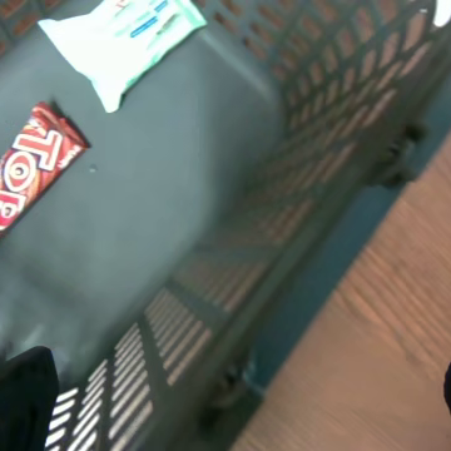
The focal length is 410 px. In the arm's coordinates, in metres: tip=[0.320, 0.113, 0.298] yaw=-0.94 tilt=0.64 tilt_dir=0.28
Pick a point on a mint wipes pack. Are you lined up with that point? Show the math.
Mint wipes pack: at (135, 29)
Going straight down, the gripper lands at: (218, 347)
Gap right in the image ≈ -0.039 m
Gap up in the image ≈ 0.227 m
Image right, in the arm's axes = (cos(yaw), sin(yaw)) = (cos(-0.94), sin(-0.94)) = (0.590, -0.808)
Image up, in the arm's axes = (-sin(yaw), cos(yaw)) = (0.808, 0.590)
Move = gap right · image right + gap up · image up = -0.039 · (0.590, -0.808) + 0.227 · (0.808, 0.590) = (0.160, 0.165) m
Target = tip + move = (0.320, 0.113) + (0.160, 0.165) = (0.480, 0.278) m
Distance to move = √(0.160² + 0.165²) = 0.230 m
Lined up (within 0.02 m)? 0.230 ≥ 0.02, so no
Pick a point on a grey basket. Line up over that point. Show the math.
Grey basket: at (358, 60)
Going straight down, the gripper lands at: (218, 347)
Gap right in the image ≈ 0.112 m
Gap up in the image ≈ 0.171 m
Image right, in the arm's axes = (cos(yaw), sin(yaw)) = (cos(-0.94), sin(-0.94)) = (0.590, -0.808)
Image up, in the arm's axes = (-sin(yaw), cos(yaw)) = (0.808, 0.590)
Move = gap right · image right + gap up · image up = 0.112 · (0.590, -0.808) + 0.171 · (0.808, 0.590) = (0.204, 0.010) m
Target = tip + move = (0.320, 0.113) + (0.204, 0.010) = (0.524, 0.123) m
Distance to move = √(0.204² + 0.010²) = 0.204 m
Lined up to begin with (within 0.02 m)? 0.204 ≥ 0.02, so no
